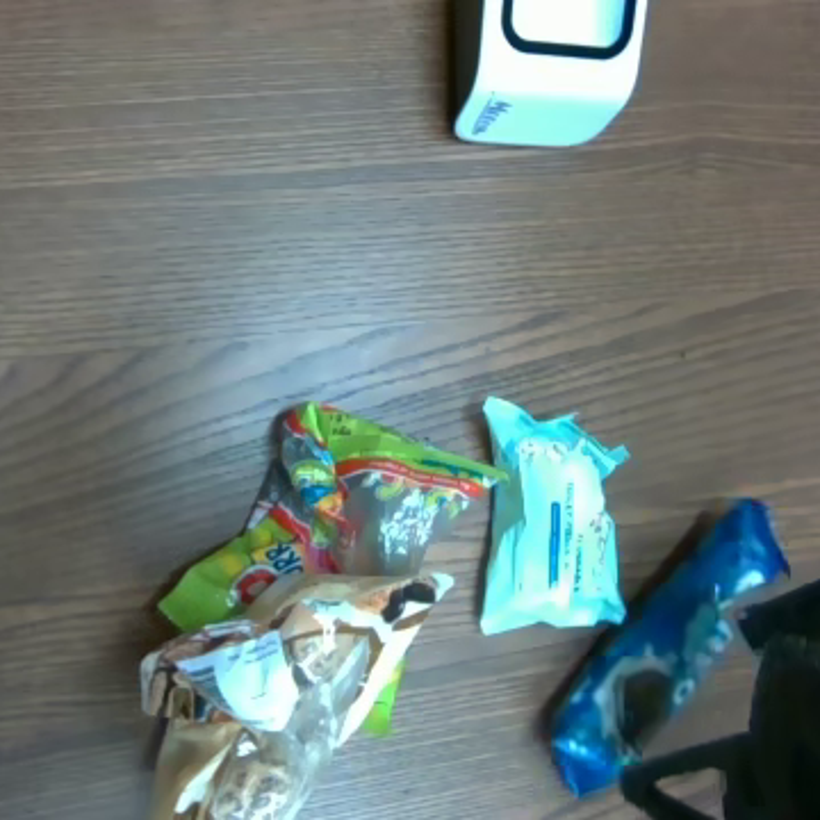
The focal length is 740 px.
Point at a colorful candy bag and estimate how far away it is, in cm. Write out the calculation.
Location: (636, 682)
Edge pixels: (560, 773), (770, 521)
Size in the image = sqrt((770 - 560)**2 + (773 - 521)**2) = 328 px
Actual size ~ 18.7 cm
Distance from the camera = focal length * actual size / size in the image = 740 * 18.7 / 328 = 42.2 cm
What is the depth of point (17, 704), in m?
0.375
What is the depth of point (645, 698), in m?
0.405
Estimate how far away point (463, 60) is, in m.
0.411
